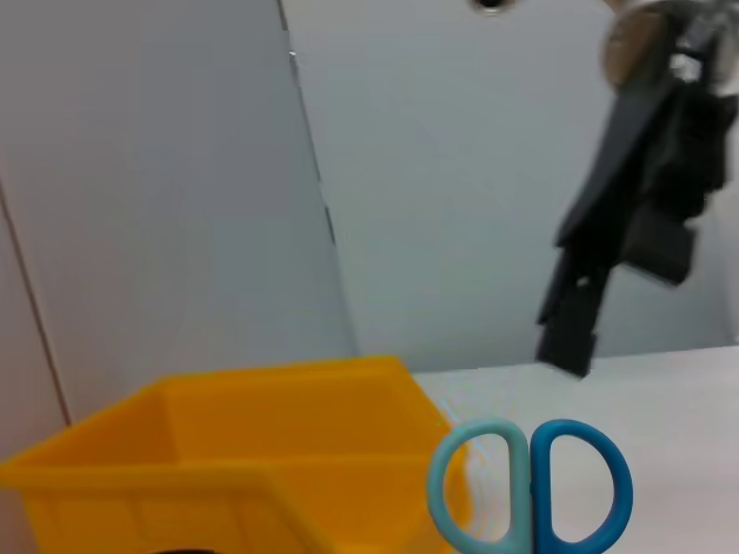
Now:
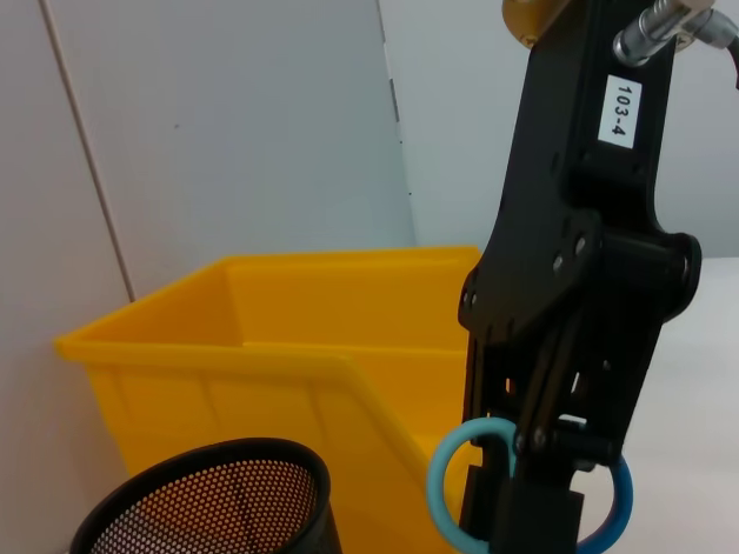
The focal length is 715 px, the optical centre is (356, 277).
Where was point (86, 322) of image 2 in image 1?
[22, 449]
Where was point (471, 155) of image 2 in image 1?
[402, 270]
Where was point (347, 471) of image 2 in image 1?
out of view
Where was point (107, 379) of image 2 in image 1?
[40, 504]
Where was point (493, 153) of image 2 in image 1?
[422, 267]
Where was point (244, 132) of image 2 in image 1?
[182, 259]
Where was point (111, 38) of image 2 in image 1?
[53, 181]
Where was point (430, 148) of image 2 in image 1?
[364, 265]
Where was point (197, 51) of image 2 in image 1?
[136, 188]
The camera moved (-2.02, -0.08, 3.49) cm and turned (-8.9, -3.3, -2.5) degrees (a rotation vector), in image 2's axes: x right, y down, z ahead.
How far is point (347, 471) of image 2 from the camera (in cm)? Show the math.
Same point in image 1: out of view, so can't triangulate
Estimated depth ≈ 30.9 cm
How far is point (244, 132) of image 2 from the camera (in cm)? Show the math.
Same point in image 1: (182, 259)
Lens distortion: small
Corrected for the turn = (182, 259) rotated by (8.9, 3.3, 2.5) degrees = (226, 141)
Disparity in x = 226 − 244 = -18 px
Pixels from centre = 226 − 356 = -130 px
Depth = (focal length × move right − pixels from centre × move ahead) / disparity = (715 × (-2.02) − (-130) × 3.49) / (-18) = (-1444.3 − (-453.7)) / (-18) = -990.6 / (-18) = 55.0 cm
